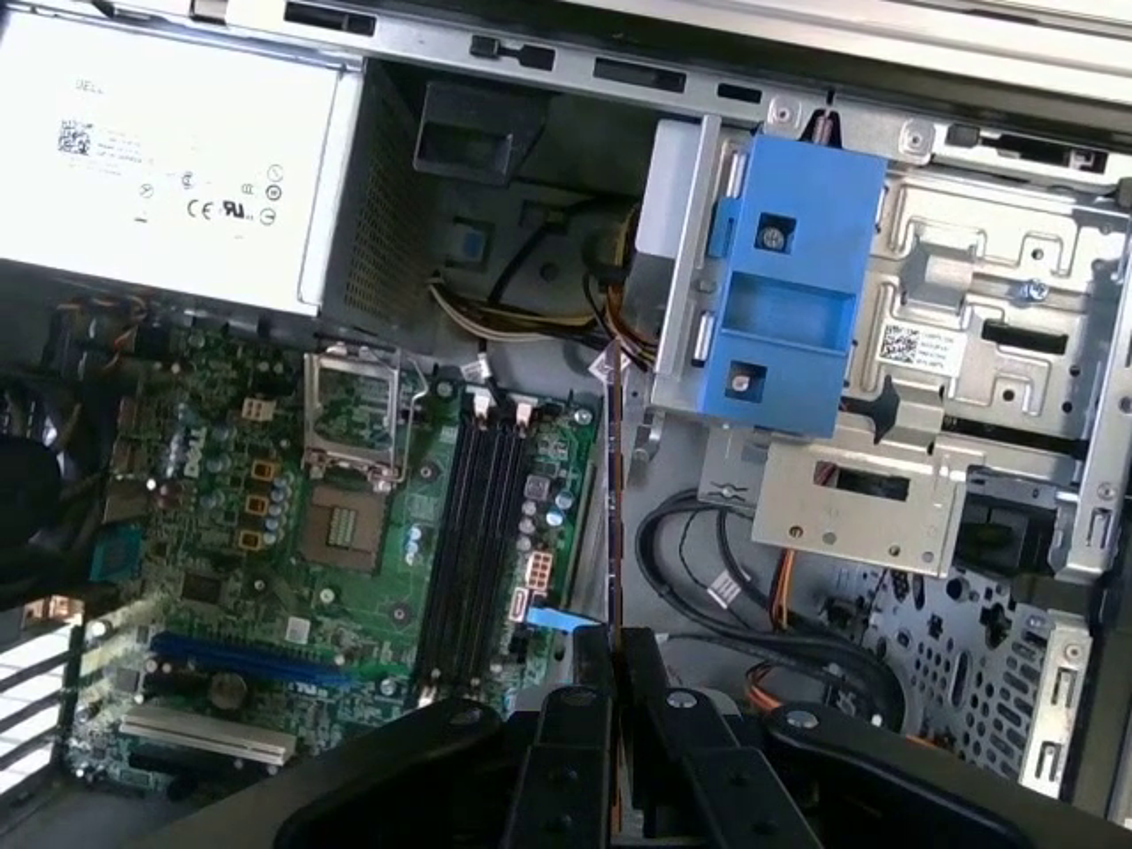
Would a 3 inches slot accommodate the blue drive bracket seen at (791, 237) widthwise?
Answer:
Yes
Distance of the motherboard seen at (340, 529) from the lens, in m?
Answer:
0.361 meters, roughly.
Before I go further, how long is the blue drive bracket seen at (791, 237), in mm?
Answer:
82 millimeters or so.
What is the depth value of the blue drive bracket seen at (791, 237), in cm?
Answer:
About 20.2 centimeters from the camera.
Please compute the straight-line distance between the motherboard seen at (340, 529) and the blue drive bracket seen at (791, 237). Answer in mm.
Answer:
Around 264 millimeters, point to point.
